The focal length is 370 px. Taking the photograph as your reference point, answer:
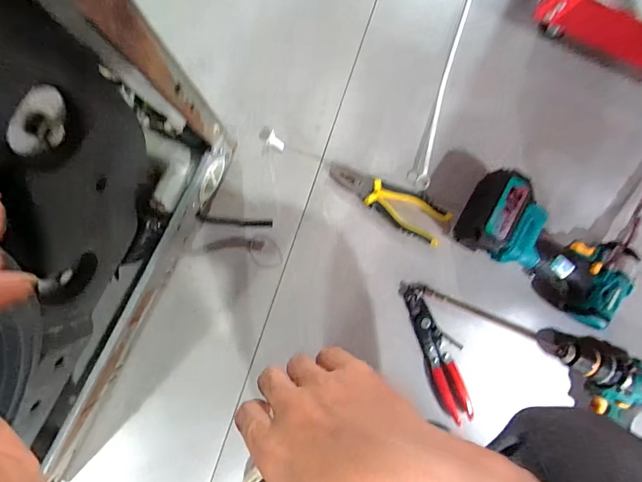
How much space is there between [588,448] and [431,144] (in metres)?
0.41

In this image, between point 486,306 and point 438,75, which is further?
point 486,306

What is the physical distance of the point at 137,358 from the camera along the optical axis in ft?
1.81

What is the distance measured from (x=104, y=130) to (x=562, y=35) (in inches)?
22.48

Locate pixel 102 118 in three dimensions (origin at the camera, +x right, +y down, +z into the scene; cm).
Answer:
(-14.8, -8.3, 25.1)

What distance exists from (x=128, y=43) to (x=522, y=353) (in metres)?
0.61

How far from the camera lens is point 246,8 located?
50.5 centimetres

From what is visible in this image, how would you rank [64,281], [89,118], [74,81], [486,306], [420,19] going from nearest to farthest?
1. [74,81]
2. [89,118]
3. [64,281]
4. [420,19]
5. [486,306]

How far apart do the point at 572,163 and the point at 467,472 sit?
54.7 cm

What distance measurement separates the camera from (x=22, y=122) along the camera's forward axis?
20.1 cm

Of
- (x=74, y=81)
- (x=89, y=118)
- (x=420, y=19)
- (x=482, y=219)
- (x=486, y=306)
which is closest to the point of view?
(x=74, y=81)

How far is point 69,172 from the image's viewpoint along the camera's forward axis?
0.24 m

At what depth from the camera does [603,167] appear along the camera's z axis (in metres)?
0.54

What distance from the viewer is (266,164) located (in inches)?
21.36

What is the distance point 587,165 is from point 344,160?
0.36 metres

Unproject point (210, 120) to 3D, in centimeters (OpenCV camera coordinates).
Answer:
(-11.6, -12.6, 38.5)

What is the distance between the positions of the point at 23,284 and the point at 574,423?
31.6cm

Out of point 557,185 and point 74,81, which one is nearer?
point 74,81

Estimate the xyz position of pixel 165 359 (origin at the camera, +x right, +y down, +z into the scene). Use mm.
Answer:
(-236, 180, 558)

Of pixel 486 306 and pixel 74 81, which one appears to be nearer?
pixel 74 81

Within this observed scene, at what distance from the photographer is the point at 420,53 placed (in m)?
0.54

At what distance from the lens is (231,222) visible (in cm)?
54.8

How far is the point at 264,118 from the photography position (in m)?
0.54
